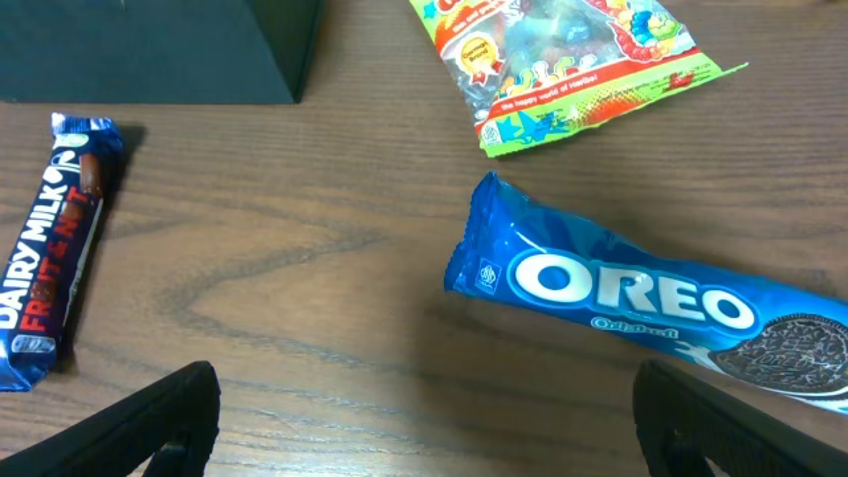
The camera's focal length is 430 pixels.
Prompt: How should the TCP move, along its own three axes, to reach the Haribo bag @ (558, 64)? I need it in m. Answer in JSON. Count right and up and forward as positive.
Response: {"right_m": 0.073, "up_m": 0.060, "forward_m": 0.177}

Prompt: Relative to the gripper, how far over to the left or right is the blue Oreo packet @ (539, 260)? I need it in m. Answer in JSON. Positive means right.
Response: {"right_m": 0.048}

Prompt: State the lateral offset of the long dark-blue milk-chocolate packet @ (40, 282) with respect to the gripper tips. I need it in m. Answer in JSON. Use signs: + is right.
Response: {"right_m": -0.181}

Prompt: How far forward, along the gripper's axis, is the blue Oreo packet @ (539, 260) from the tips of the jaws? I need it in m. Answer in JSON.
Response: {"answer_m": 0.082}

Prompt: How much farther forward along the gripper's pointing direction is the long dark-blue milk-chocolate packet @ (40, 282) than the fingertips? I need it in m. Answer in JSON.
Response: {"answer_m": 0.101}

